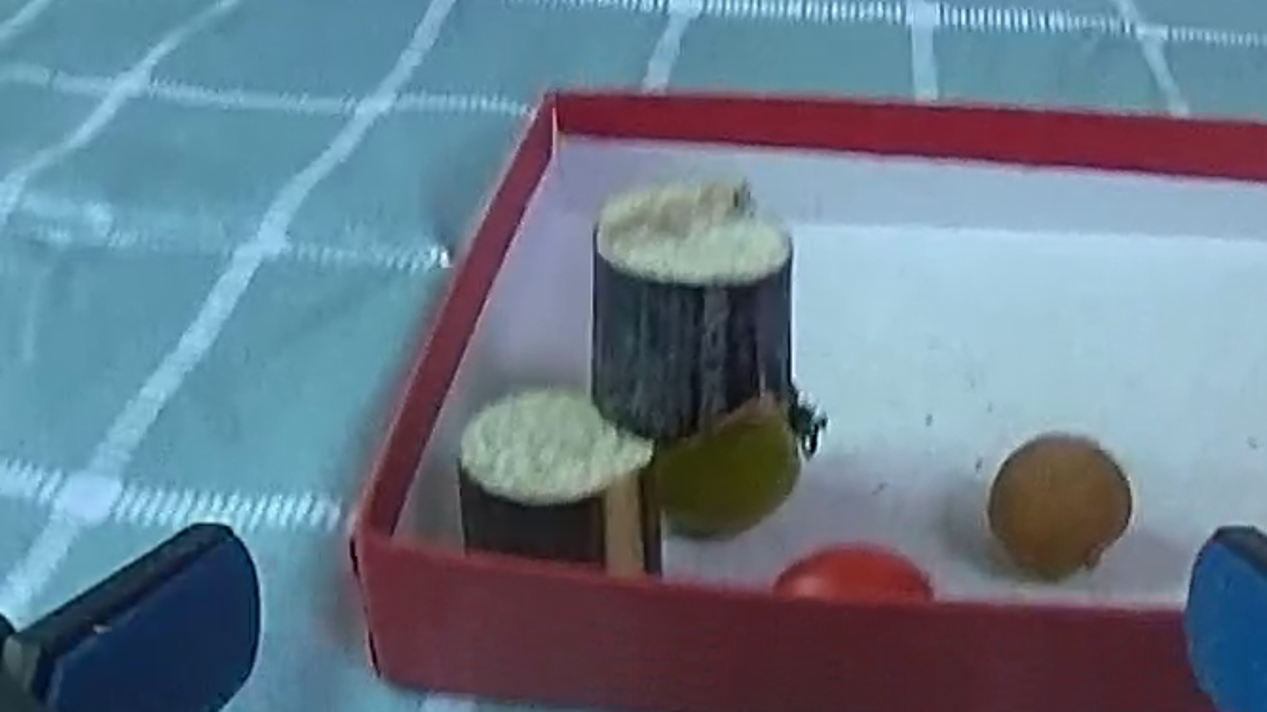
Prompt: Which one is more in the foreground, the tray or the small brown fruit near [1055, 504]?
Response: The closer one is the small brown fruit.

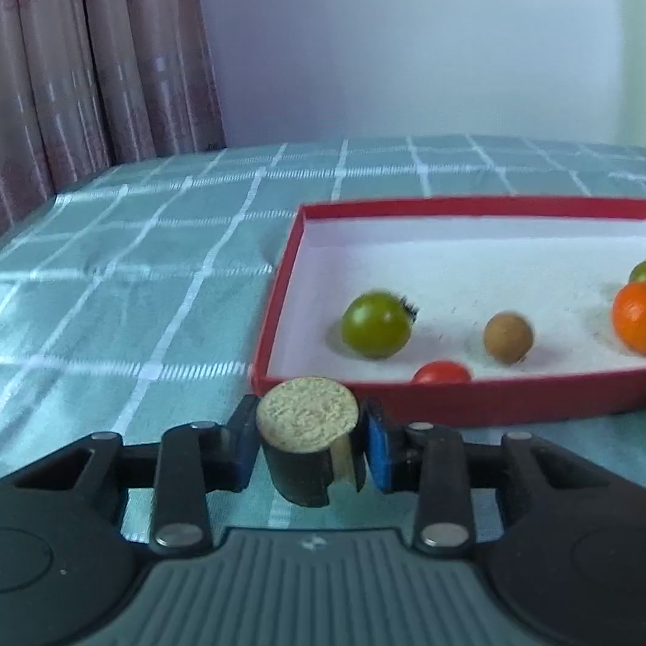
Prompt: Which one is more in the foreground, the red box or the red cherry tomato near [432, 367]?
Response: The closer one is the red cherry tomato.

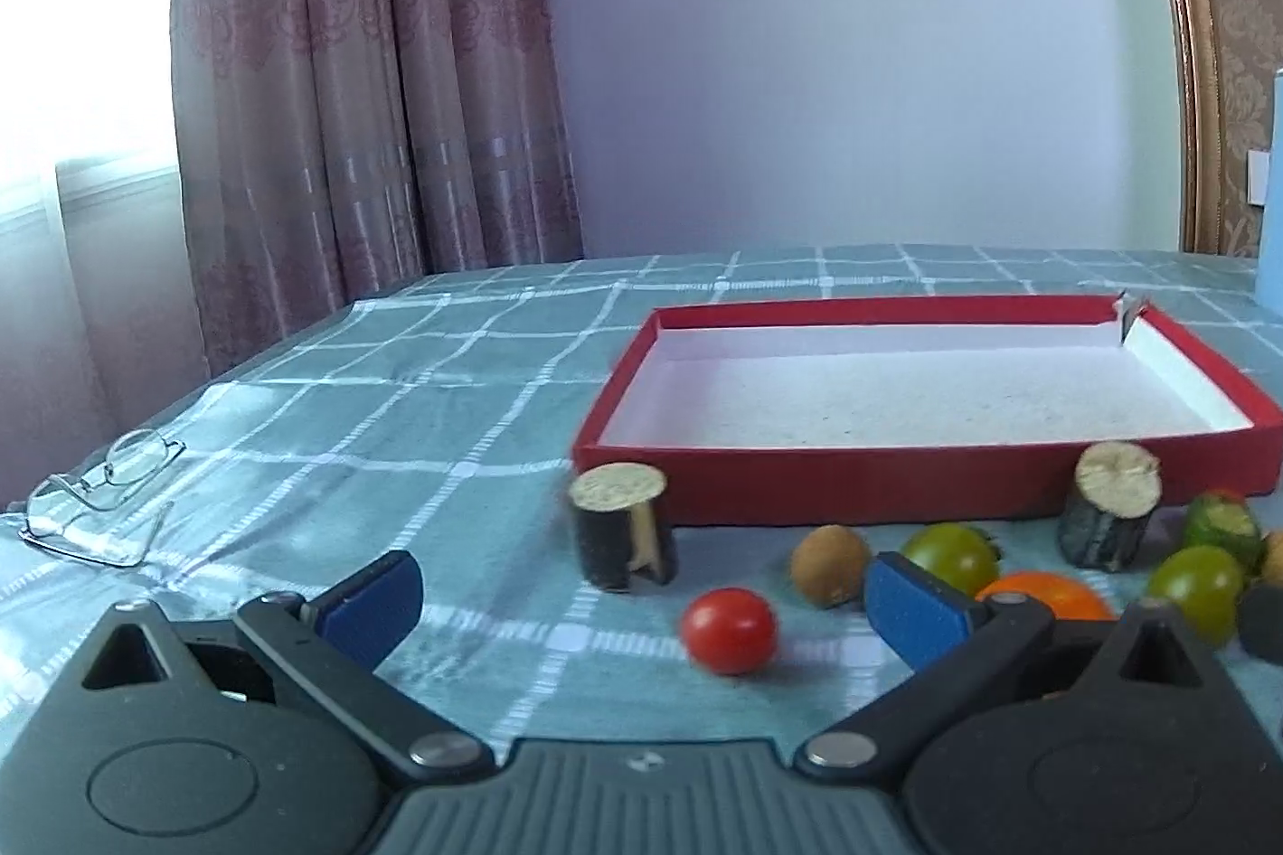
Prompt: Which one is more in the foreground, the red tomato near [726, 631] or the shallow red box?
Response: The closer one is the red tomato.

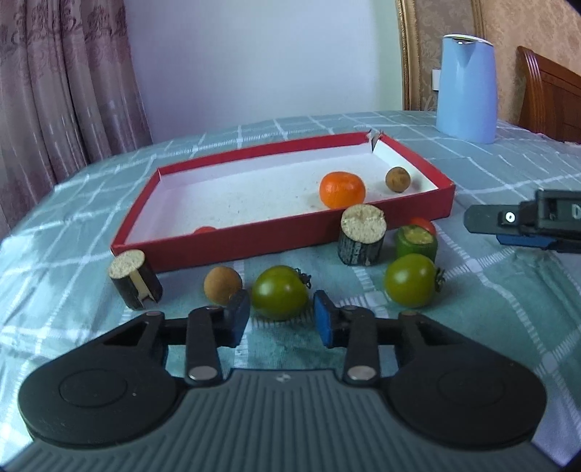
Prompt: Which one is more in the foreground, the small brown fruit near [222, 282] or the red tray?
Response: The closer one is the small brown fruit.

